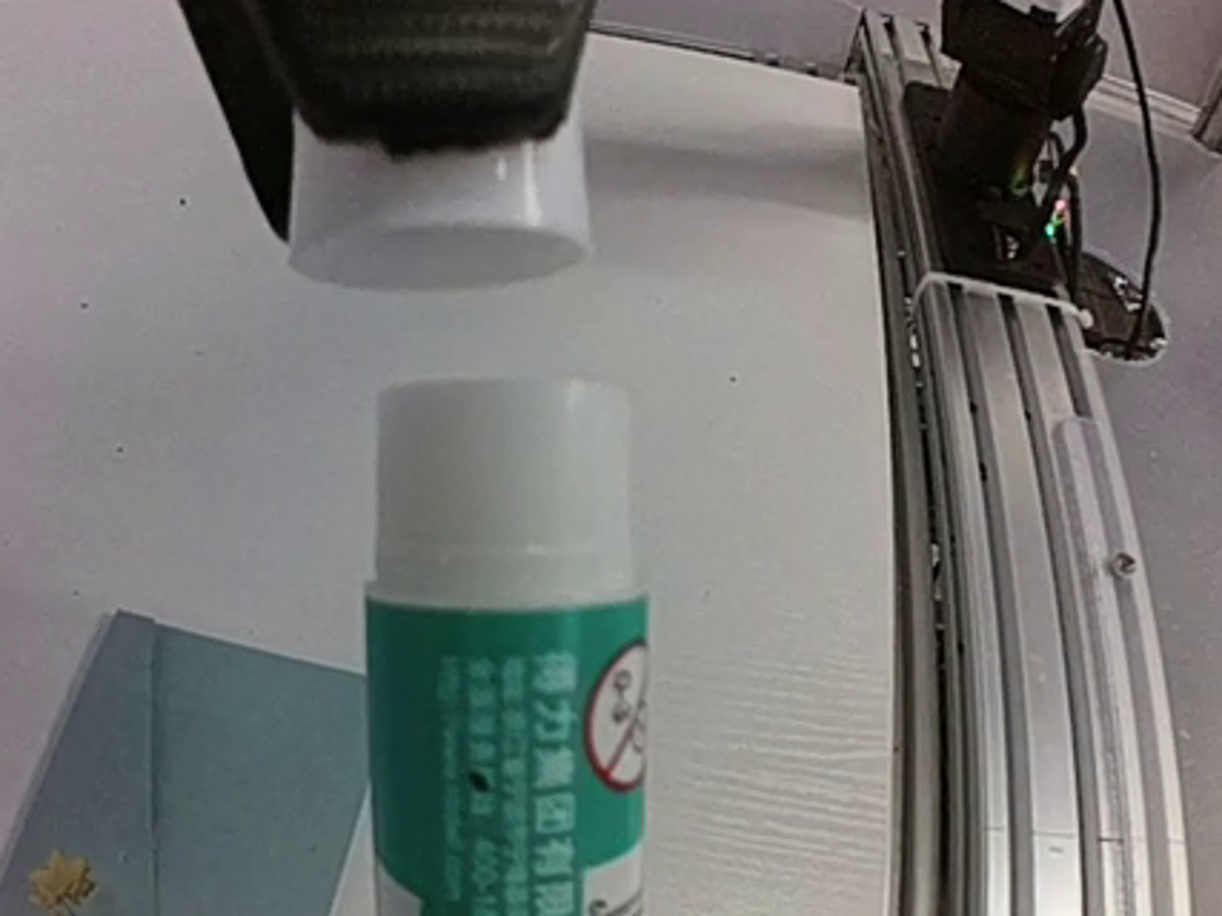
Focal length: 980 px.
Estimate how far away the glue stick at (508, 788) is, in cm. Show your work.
True size ≈ 1.8 cm
Endpoints: (371, 792), (645, 785)
Size in the image = √((645 − 371)² + (792 − 785)²) = 274 px
Depth = focal length × true size ÷ size in the image = 980 × 1.8 ÷ 274 = 6.4 cm
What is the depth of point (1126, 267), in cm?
49.4
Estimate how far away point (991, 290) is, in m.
0.46
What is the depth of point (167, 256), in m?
0.46
